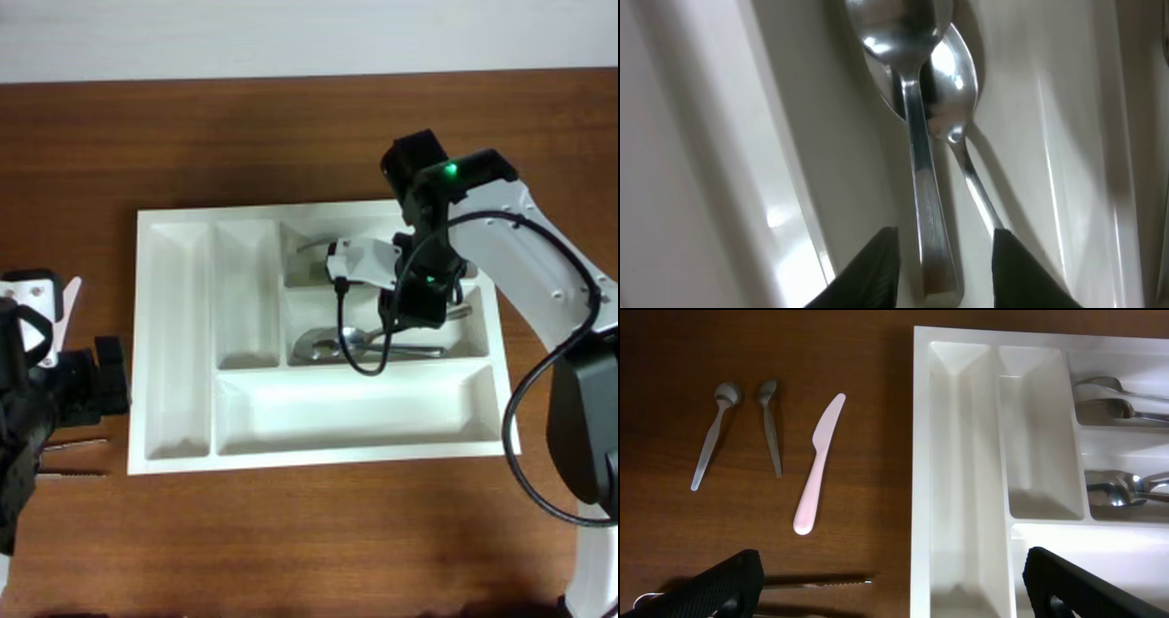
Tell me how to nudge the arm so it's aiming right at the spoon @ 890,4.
left: 1.8 centimetres, up: 6.0 centimetres
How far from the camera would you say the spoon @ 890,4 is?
11.2 centimetres
